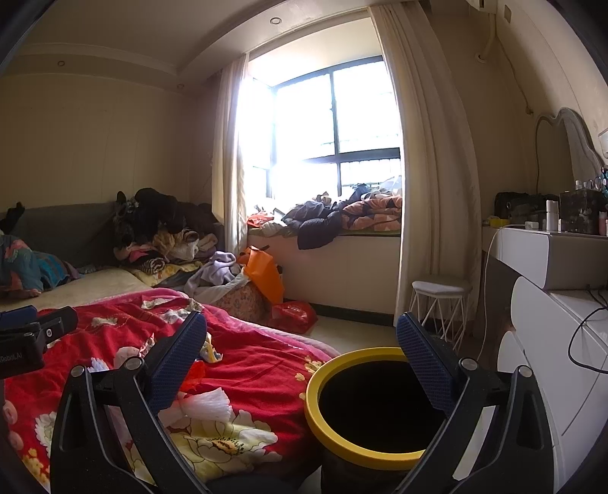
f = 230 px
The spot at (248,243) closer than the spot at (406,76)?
No
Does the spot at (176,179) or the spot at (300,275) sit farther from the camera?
The spot at (176,179)
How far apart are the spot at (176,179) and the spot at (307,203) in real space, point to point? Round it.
6 feet
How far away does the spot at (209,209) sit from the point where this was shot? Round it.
7 feet
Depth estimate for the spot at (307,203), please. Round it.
6 feet
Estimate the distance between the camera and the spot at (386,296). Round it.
5 feet
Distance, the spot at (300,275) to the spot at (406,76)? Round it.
6 feet
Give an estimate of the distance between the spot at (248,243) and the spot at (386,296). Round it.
4 feet
